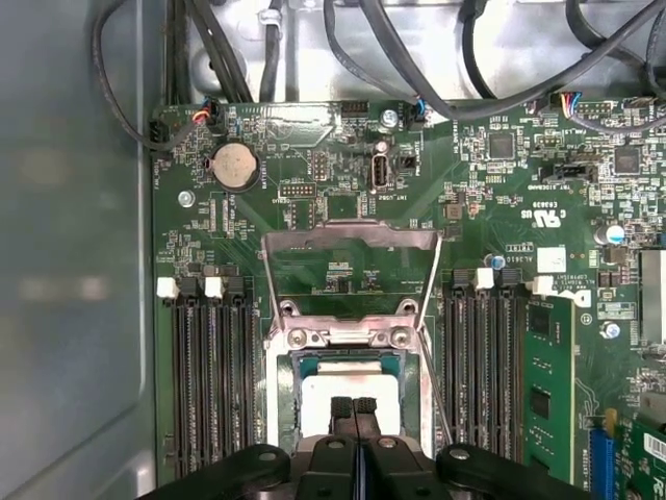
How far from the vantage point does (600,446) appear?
0.599 ft

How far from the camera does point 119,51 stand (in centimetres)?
16.8

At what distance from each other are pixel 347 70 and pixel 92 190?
128 millimetres

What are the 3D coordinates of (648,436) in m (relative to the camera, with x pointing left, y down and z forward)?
(-0.124, 0.071, 0.159)

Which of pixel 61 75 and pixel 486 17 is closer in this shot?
pixel 61 75

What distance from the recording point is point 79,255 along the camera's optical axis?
141 mm

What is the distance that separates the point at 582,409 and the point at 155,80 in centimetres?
25.4

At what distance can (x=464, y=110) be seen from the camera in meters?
0.177

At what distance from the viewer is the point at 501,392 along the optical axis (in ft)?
0.611

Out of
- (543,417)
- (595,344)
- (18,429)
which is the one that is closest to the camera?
(18,429)

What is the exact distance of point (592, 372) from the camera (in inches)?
7.43

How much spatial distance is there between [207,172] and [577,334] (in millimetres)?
186

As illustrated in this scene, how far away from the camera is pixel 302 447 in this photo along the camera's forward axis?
0.379 feet

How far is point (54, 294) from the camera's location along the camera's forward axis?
12.8cm

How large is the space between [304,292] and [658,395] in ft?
0.492

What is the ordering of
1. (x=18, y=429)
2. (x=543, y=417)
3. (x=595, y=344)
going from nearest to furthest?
(x=18, y=429) < (x=543, y=417) < (x=595, y=344)

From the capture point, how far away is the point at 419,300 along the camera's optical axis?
190 mm

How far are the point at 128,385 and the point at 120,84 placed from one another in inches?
4.94

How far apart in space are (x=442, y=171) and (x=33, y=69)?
0.514 feet

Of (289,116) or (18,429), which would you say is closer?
(18,429)

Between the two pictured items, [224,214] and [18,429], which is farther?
[224,214]

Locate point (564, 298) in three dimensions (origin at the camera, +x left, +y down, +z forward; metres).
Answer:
(-0.090, 0.017, 0.158)

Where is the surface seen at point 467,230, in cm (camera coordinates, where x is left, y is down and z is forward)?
(-6.3, -1.1, 19.0)
